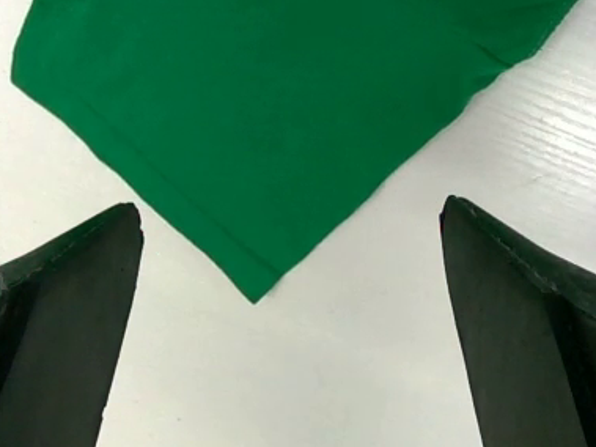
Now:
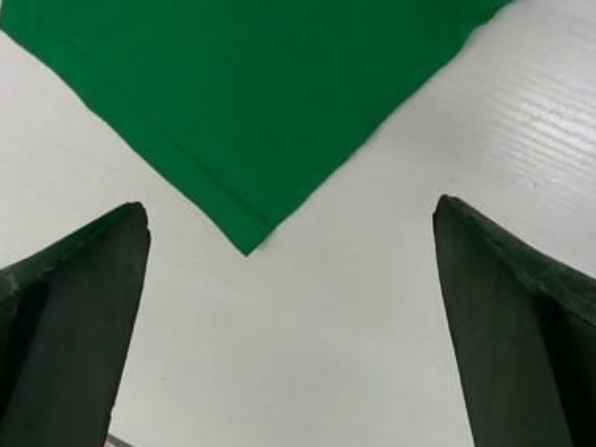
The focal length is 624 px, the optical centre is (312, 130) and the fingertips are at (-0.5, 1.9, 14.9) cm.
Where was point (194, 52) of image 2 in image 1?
[199, 108]
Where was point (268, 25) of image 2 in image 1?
[271, 85]
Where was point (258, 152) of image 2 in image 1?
[265, 205]
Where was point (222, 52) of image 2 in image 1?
[227, 109]
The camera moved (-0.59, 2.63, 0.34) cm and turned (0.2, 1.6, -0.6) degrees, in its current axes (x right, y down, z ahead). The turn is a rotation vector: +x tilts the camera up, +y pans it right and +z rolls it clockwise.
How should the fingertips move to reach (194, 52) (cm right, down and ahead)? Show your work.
Match in image 1: (199, 108)
Lens distortion: small
Corrected for the turn = (199, 108) rotated by (-0.2, -1.6, 0.6) degrees = (181, 109)
Disparity in y = 109 - 52 = 57 px
Pixels from centre = 109 - 130 = -21 px
Depth = (focal length * move down - pixels from centre * move ahead) / disparity = (624 * 2.63 - (-21) * 0.34) / 57 = (1641.12 - (-7.14)) / 57 = 1648.26 / 57 = 28.9 cm
Right of the camera = (x - centre x) * depth / focal length = (194 - 312) * 28.9 / 624 = -5.5 cm
Down from the camera = (y - centre y) * depth / focal length = (52 - 130) * 28.9 / 624 = -3.6 cm
Offset = (right, down, depth) - fingertips = (-5.5, -3.6, 28.9) - (-0.5, 1.9, 14.9) = (-5.0, -5.5, 14.0) cm
Is that point where the fingertips would close? no
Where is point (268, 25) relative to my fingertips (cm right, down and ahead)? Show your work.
Match in image 1: (271, 85)
Lens distortion: small
Corrected for the turn = (271, 85) rotated by (-0.2, -1.6, 0.6) degrees = (254, 87)
Disparity in y = 87 - 25 = 62 px
Pixels from centre = 87 - 130 = -43 px
Depth = (focal length * move down - pixels from centre * move ahead) / disparity = (624 * 2.63 - (-43) * 0.34) / 62 = (1641.12 - (-14.62)) / 62 = 1655.74 / 62 = 26.7 cm
Right of the camera = (x - centre x) * depth / focal length = (268 - 312) * 26.7 / 624 = -1.9 cm
Down from the camera = (y - centre y) * depth / focal length = (25 - 130) * 26.7 / 624 = -4.5 cm
Offset = (right, down, depth) - fingertips = (-1.9, -4.5, 26.7) - (-0.5, 1.9, 14.9) = (-1.4, -6.4, 11.8) cm
Is that point where the fingertips would close? no
